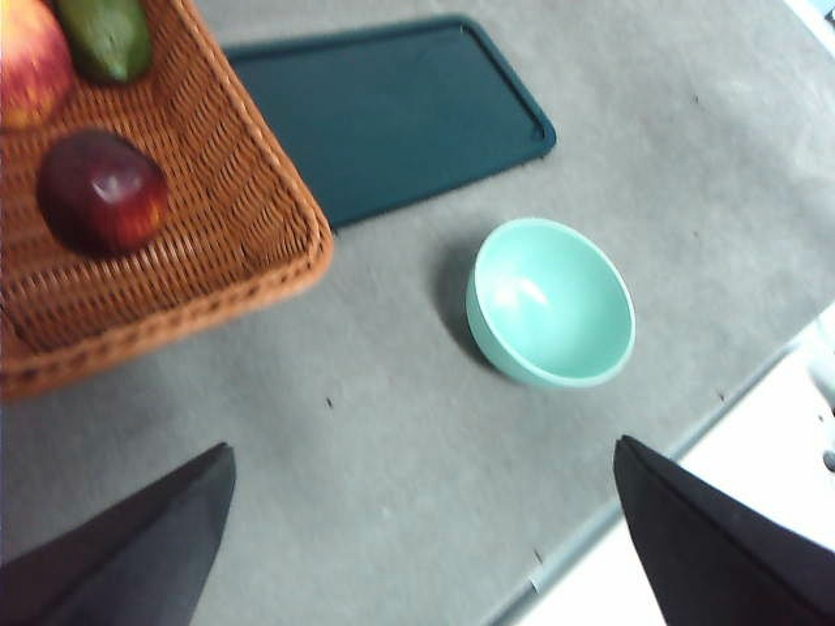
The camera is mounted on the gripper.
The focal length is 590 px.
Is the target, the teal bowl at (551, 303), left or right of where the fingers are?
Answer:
Right
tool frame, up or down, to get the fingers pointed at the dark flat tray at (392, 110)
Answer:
Up
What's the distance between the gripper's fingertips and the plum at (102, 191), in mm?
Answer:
252 millimetres
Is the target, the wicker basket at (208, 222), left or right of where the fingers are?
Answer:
Left
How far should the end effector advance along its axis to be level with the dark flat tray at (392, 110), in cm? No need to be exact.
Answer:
40 centimetres
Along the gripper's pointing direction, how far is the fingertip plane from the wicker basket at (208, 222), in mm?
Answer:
266 millimetres
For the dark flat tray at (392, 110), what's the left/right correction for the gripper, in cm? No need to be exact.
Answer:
Left by 3 centimetres
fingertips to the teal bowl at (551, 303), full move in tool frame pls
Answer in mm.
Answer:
Right by 93 millimetres; down by 79 millimetres; forward by 320 millimetres
